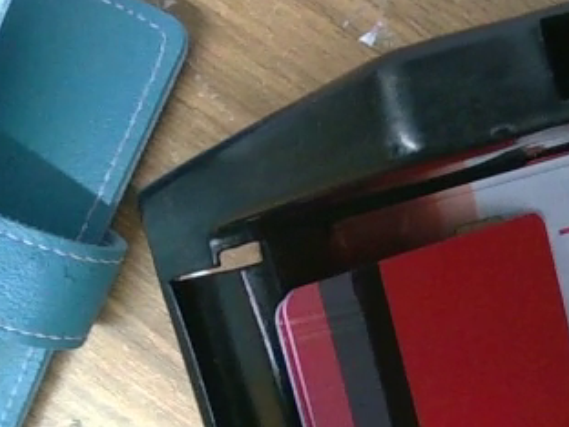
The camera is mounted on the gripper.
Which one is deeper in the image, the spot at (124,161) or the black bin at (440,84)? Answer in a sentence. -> Ranking the black bin at (440,84) and the spot at (124,161) by depth, the farther comes out as the spot at (124,161).
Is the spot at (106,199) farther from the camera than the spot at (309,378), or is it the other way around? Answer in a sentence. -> Between the spot at (309,378) and the spot at (106,199), the one that lies farther from the camera is the spot at (106,199).
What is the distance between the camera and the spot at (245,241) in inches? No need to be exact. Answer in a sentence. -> Relative to the camera, the spot at (245,241) sits at a depth of 4 inches.
